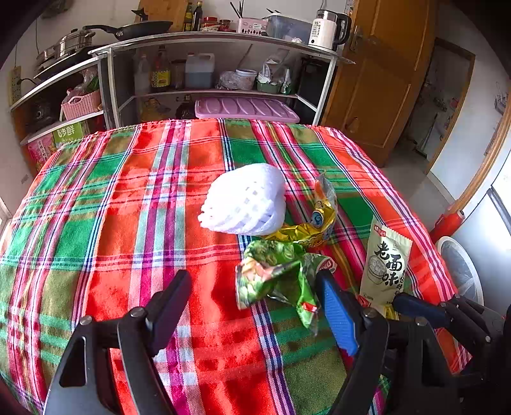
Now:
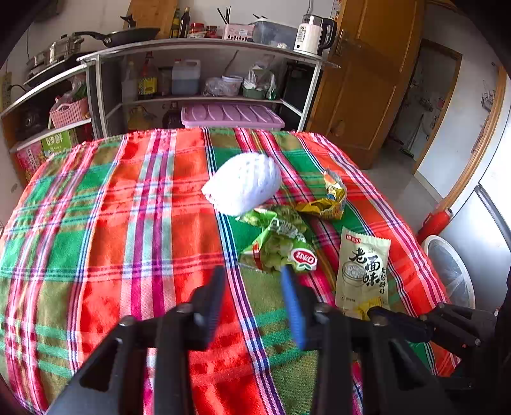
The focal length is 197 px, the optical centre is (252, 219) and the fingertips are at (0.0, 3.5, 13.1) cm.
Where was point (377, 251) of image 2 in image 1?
[400, 249]
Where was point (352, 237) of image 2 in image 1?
[379, 228]
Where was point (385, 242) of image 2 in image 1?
[407, 240]
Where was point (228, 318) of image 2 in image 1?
[241, 313]
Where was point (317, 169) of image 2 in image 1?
[334, 163]
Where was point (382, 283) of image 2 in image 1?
[399, 285]
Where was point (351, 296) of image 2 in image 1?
[371, 294]
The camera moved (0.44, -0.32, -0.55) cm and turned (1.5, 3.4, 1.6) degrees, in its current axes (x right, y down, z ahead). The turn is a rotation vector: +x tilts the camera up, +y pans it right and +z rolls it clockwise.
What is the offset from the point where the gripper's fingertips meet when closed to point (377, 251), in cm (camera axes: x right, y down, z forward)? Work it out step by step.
In image 1: (400, 249)
Lens distortion: too large to triangulate
Depth ≈ 16.3 cm
Right of the camera ≈ 12.3 cm
Down from the camera ≈ 3.1 cm
From the fingertips = (right, down, depth) - fingertips = (12.3, 3.1, 16.3) - (0.0, 3.5, 13.1) = (12.3, -0.4, 3.2) cm
Would the fingertips close on that exact spot? no
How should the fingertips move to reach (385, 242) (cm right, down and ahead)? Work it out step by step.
In image 1: (407, 240)
Lens distortion: too large to triangulate
Depth ≈ 16.8 cm
Right of the camera ≈ 13.7 cm
Down from the camera ≈ 2.3 cm
From the fingertips = (right, down, depth) - fingertips = (13.7, 2.3, 16.8) - (0.0, 3.5, 13.1) = (13.7, -1.2, 3.7) cm
Would the fingertips close on that exact spot? no
